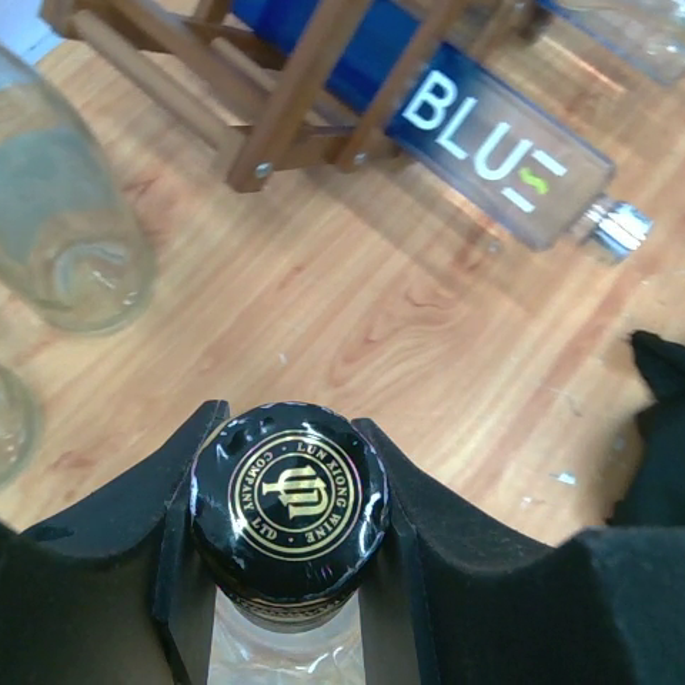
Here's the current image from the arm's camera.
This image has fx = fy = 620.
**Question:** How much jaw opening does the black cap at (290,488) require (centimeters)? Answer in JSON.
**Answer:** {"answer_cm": 3.2}

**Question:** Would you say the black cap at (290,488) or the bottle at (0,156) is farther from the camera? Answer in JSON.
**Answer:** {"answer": "bottle"}

